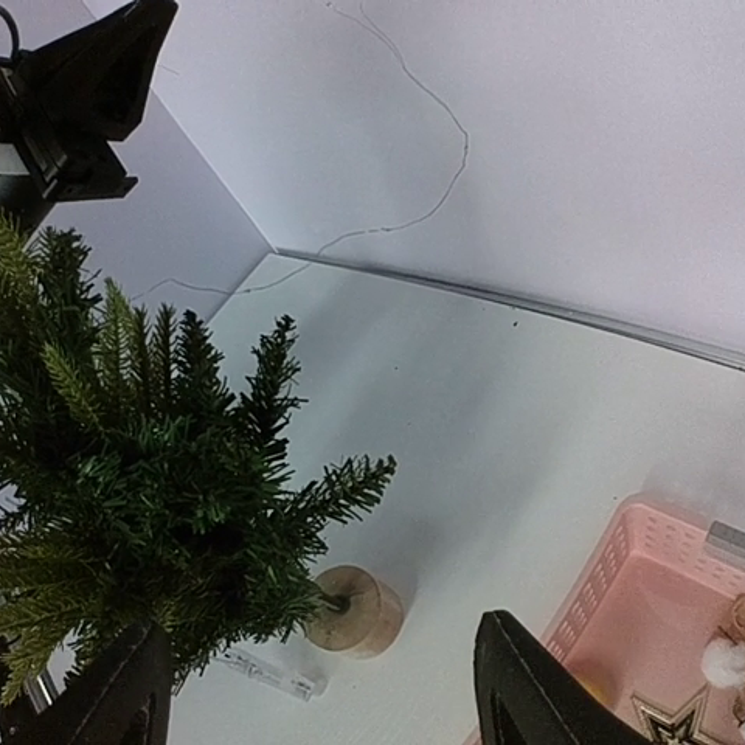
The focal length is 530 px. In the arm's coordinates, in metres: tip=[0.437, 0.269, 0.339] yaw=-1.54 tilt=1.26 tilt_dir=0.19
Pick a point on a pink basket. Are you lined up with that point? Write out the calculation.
Pink basket: at (652, 596)
Going straight down, the gripper lands at: (536, 724)
Error right in the image ≈ 0.106 m
Error up in the image ≈ 0.073 m
Image right, in the arm's axes = (cos(yaw), sin(yaw)) = (cos(-1.54), sin(-1.54)) = (0.031, -1.000)
Image up, in the arm's axes = (-sin(yaw), cos(yaw)) = (1.000, 0.031)
Move = error right × image right + error up × image up = 0.106 × (0.031, -1.000) + 0.073 × (1.000, 0.031) = (0.076, -0.104) m
New position = tip + move = (0.437, 0.269) + (0.076, -0.104) = (0.513, 0.165) m
Distance to move = √(0.076² + (-0.104)²) = 0.129 m
Lined up (within 0.02 m)? 0.129 ≥ 0.02, so no
